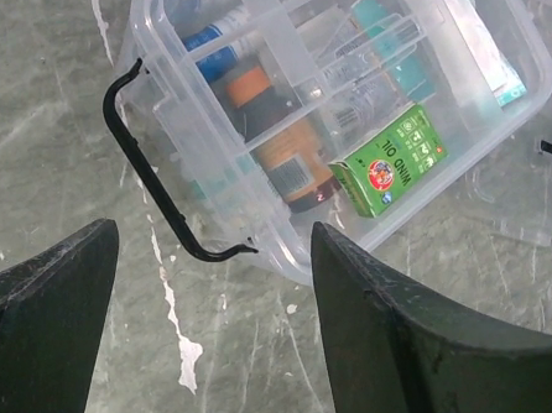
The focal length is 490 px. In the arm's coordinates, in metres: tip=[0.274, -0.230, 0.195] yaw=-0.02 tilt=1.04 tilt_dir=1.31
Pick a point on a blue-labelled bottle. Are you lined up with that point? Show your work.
Blue-labelled bottle: pixel (222, 61)
Going straight down, the gripper lands at: (134, 236)
Gap right in the picture ~ 0.048 m
Gap up in the picture ~ 0.114 m
Picture right, in the arm's axes = (cos(yaw), sin(yaw)) = (cos(-0.02), sin(-0.02)) = (1.000, -0.020)
Picture up, in the arm's axes = (-sin(yaw), cos(yaw)) = (0.020, 1.000)
Move = gap right * picture right + gap up * picture up = 0.048 * (1.000, -0.020) + 0.114 * (0.020, 1.000) = (0.050, 0.113) m
New position = tip + move = (0.274, -0.230) + (0.050, 0.113) = (0.324, -0.117) m
Distance to move = sqrt(0.050**2 + 0.113**2) = 0.124 m
Lined up (within 0.02 m)? 0.124 >= 0.02, so no
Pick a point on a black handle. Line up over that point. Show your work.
Black handle: pixel (177, 221)
Going straight down, the gripper lands at: (134, 236)
Gap right in the picture ~ 0.010 m
Gap up in the picture ~ 0.007 m
Picture right, in the arm's axes = (cos(yaw), sin(yaw)) = (cos(-0.02), sin(-0.02)) = (1.000, -0.020)
Picture up, in the arm's axes = (-sin(yaw), cos(yaw)) = (0.020, 1.000)
Move = gap right * picture right + gap up * picture up = 0.010 * (1.000, -0.020) + 0.007 * (0.020, 1.000) = (0.010, 0.007) m
New position = tip + move = (0.274, -0.230) + (0.010, 0.007) = (0.284, -0.223) m
Distance to move = sqrt(0.010**2 + 0.007**2) = 0.012 m
Already lined up (within 0.02 m)? 0.012 < 0.02, so yes
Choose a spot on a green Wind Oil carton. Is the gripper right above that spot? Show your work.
Green Wind Oil carton: pixel (384, 168)
Going straight down, the gripper lands at: (134, 236)
Gap right in the picture ~ 0.098 m
Gap up in the picture ~ 0.033 m
Picture right, in the arm's axes = (cos(yaw), sin(yaw)) = (cos(-0.02), sin(-0.02)) = (1.000, -0.020)
Picture up, in the arm's axes = (-sin(yaw), cos(yaw)) = (0.020, 1.000)
Move = gap right * picture right + gap up * picture up = 0.098 * (1.000, -0.020) + 0.033 * (0.020, 1.000) = (0.099, 0.031) m
New position = tip + move = (0.274, -0.230) + (0.099, 0.031) = (0.373, -0.199) m
Distance to move = sqrt(0.099**2 + 0.031**2) = 0.104 m
Lined up (within 0.02 m)? 0.104 >= 0.02, so no
